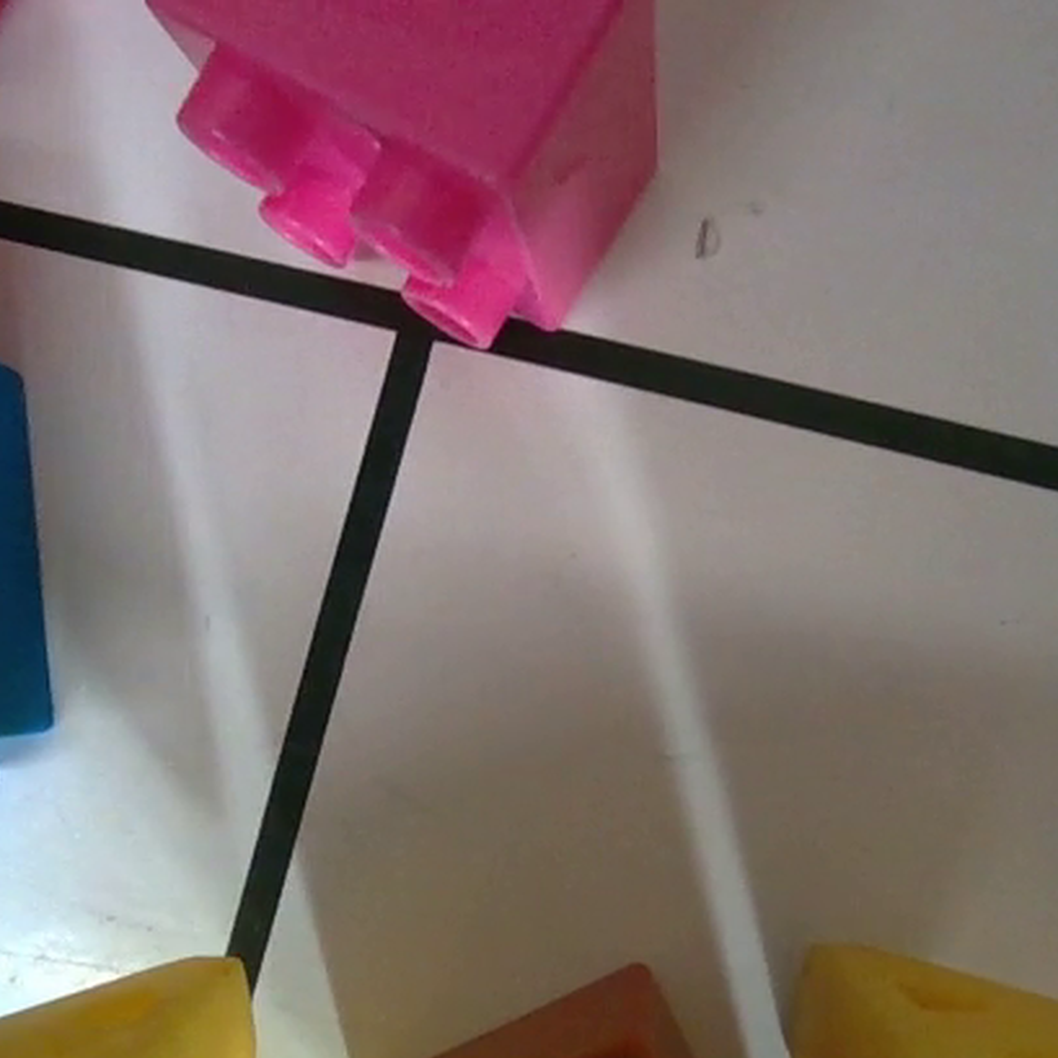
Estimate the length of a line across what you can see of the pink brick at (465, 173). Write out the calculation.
Actual span ~ 3.8 cm
Edge pixels: (234, 173), (653, 173)
Apparent span = 653 - 234 = 419 px
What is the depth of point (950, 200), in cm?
9.3
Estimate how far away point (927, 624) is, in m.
0.093
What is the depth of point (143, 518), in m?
0.105
